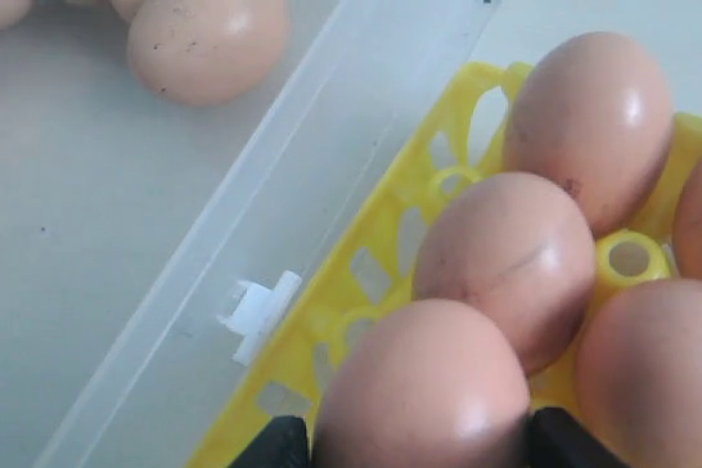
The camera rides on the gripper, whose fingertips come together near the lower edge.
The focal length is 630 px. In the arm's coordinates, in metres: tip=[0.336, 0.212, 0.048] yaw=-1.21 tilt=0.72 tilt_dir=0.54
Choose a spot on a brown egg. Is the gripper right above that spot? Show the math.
Brown egg: pixel (421, 386)
Where the gripper would land: (417, 461)
Gap right in the picture ≈ 0.003 m
Gap up in the picture ≈ 0.011 m
Picture right, in the arm's axes = (cos(yaw), sin(yaw)) = (cos(-1.21), sin(-1.21)) = (0.353, -0.936)
Picture up, in the arm's axes = (-sin(yaw), cos(yaw)) = (0.936, 0.353)
Move = gap right × picture right + gap up × picture up = 0.003 × (0.353, -0.936) + 0.011 × (0.936, 0.353) = (0.011, 0.001) m
Goal = tip + move = (0.336, 0.212) + (0.011, 0.001) = (0.347, 0.213) m
Distance to move = √(0.011² + 0.001²) = 0.011 m
Lined up (within 0.02 m)? 0.011 < 0.02, so yes
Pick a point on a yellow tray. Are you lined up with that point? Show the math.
Yellow tray: pixel (338, 338)
Where the gripper would land: (417, 461)
Gap right in the picture ≈ -0.023 m
Gap up in the picture ≈ 0.032 m
Picture right, in the arm's axes = (cos(yaw), sin(yaw)) = (cos(-1.21), sin(-1.21)) = (0.353, -0.936)
Picture up, in the arm's axes = (-sin(yaw), cos(yaw)) = (0.936, 0.353)
Move = gap right × picture right + gap up × picture up = -0.023 × (0.353, -0.936) + 0.032 × (0.936, 0.353) = (0.022, 0.033) m
Goal = tip + move = (0.336, 0.212) + (0.022, 0.033) = (0.358, 0.245) m
Distance to move = √(0.022² + 0.033²) = 0.040 m
Lined up (within 0.02 m)? 0.040 ≥ 0.02, so no
